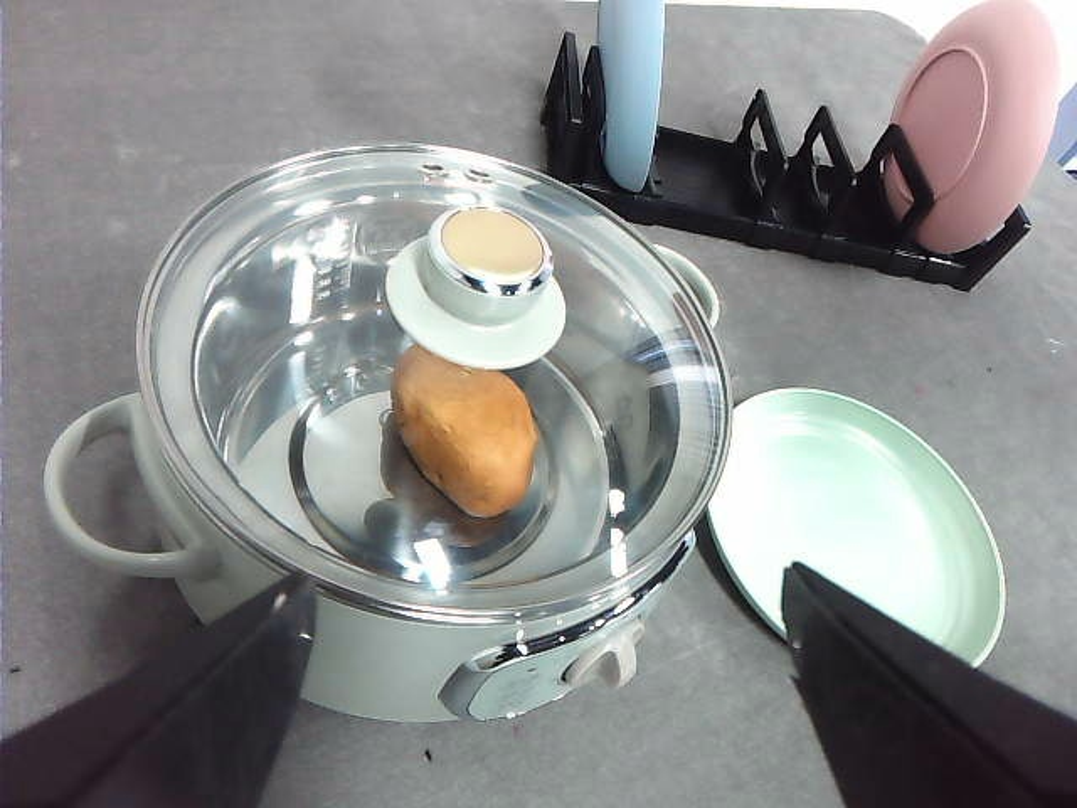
Which way does the lid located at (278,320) travel if it's shoved inward, toward the photo's middle, left or right? Return JSON.
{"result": "right"}
In a selfie-style mirrored version of this photo, is the lid on the right side? Return JSON.
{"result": "yes"}
